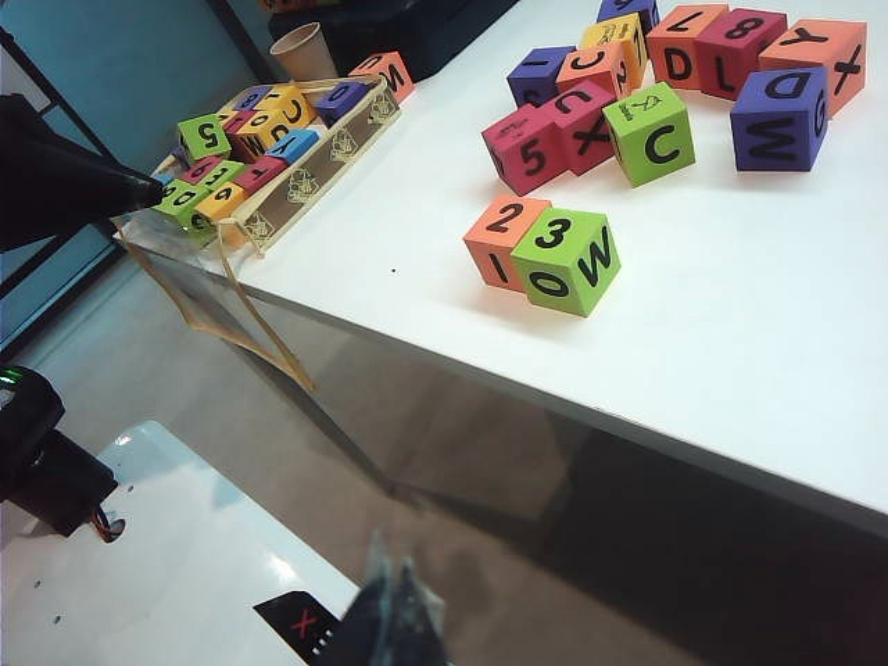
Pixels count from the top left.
Depth of the orange block seen at (x=491, y=239) from the viewer? I need it in inches. A rough figure will do.
18
Does the orange block seen at (x=491, y=239) appear on the right-hand side relative to the gripper?
yes
